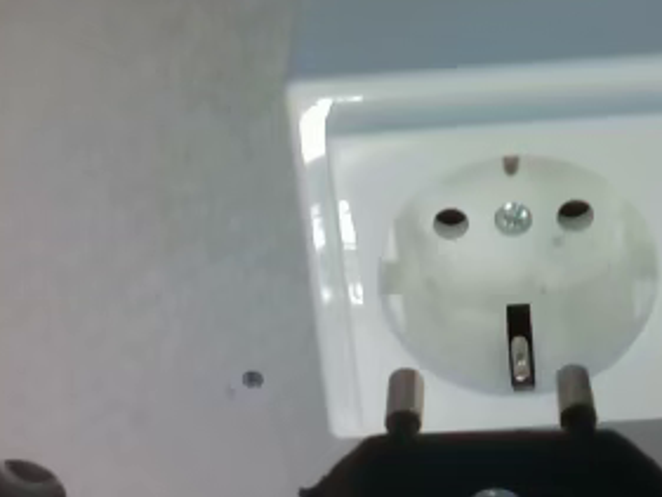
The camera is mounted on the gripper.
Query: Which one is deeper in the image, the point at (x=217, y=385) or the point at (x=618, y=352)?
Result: The point at (x=217, y=385)
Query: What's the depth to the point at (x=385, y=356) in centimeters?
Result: 21.2 cm
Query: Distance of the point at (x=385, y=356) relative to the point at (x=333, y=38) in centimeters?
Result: 4.7 cm
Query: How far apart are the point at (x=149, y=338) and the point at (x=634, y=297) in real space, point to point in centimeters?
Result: 10.1 cm
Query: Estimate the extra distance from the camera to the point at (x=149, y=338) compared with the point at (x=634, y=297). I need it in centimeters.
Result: 6.3 cm
